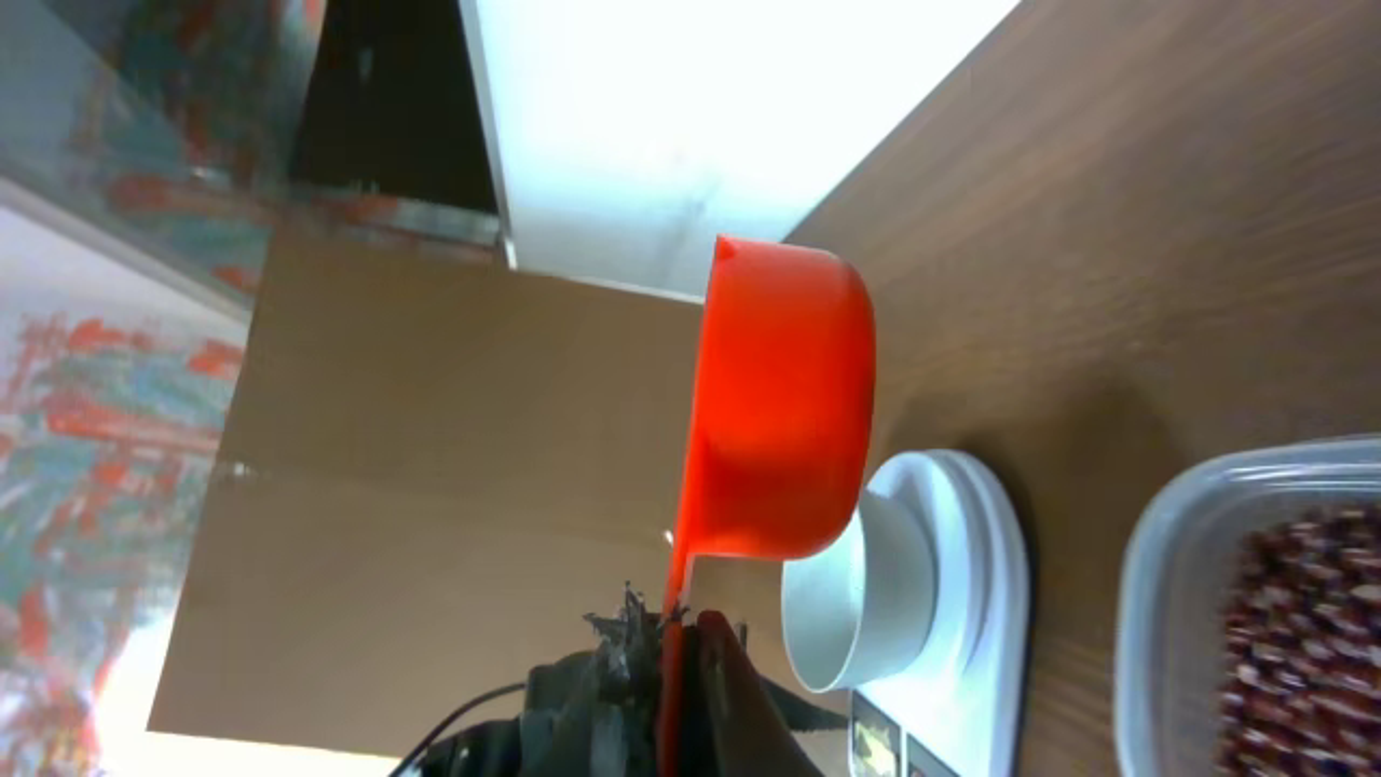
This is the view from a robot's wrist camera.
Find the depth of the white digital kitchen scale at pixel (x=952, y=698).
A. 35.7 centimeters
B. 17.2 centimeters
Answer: A.
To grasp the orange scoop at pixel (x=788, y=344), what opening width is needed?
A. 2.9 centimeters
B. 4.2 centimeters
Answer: A.
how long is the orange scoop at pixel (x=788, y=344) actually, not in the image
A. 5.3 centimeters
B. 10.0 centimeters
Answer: A.
